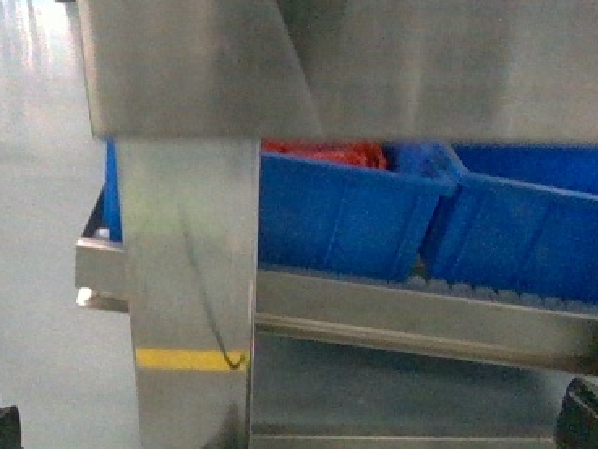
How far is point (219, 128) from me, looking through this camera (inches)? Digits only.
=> 6.2
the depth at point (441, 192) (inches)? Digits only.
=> 35.6
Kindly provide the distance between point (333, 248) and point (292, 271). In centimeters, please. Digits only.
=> 6.8
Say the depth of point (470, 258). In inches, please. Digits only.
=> 38.6
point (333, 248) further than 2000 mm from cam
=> nope
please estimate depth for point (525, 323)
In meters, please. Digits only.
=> 0.974
